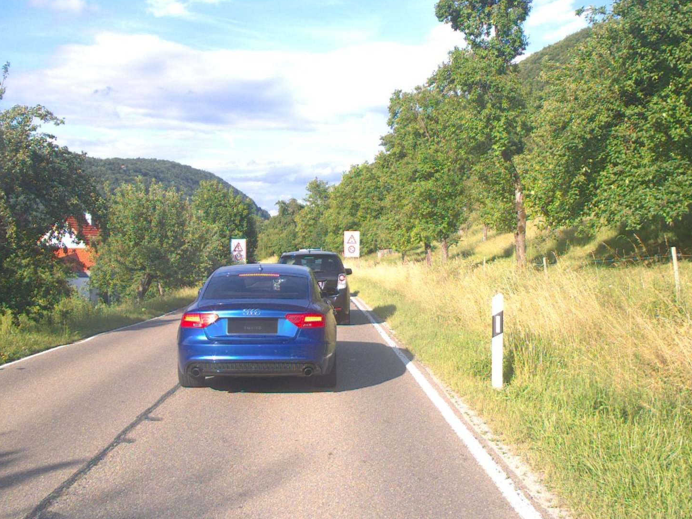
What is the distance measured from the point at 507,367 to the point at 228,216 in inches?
2444

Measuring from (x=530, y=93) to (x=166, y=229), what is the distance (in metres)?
22.7

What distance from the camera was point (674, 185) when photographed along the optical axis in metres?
16.7

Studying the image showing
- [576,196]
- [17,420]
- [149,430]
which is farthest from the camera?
[576,196]

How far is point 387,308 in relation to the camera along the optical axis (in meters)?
20.8

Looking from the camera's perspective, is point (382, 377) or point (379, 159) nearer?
point (382, 377)

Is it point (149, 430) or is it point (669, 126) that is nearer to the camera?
point (149, 430)

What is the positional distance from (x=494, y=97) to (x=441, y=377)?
15.9m

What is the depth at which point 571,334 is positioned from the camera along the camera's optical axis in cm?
993

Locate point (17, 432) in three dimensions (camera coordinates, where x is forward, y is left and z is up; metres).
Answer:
(6.76, 2.88, -1.45)

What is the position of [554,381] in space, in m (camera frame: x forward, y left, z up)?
(8.40, -2.26, -1.26)

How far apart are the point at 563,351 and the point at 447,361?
2299 mm

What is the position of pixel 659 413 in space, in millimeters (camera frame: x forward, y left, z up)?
(6492, -2614, -1226)

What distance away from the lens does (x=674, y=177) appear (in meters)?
16.8

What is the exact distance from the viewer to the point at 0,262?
767 inches

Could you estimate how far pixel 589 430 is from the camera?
21.0 feet

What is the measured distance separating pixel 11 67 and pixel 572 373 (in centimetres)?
1878

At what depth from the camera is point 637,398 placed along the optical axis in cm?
678

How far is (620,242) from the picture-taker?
24388mm

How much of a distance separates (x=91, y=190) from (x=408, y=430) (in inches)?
659

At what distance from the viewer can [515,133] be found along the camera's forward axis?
2286 centimetres

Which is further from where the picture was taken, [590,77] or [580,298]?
[590,77]

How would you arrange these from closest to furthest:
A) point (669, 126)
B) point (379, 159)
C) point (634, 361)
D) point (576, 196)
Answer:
point (634, 361) → point (669, 126) → point (576, 196) → point (379, 159)
